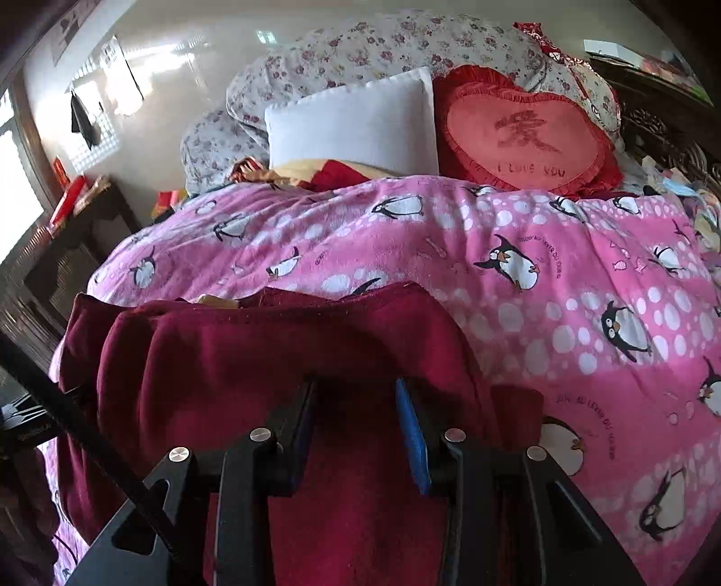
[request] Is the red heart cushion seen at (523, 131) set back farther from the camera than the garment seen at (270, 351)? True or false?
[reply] True.
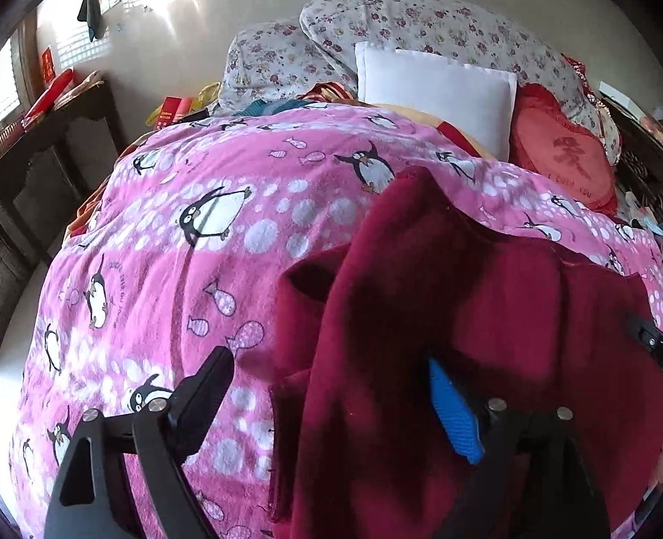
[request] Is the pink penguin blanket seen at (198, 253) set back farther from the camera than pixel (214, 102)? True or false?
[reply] False.
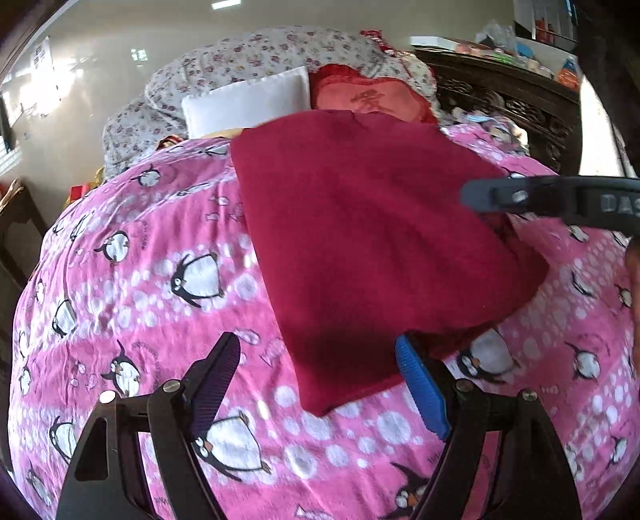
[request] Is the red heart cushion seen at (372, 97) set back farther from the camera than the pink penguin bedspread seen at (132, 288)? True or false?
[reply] True.
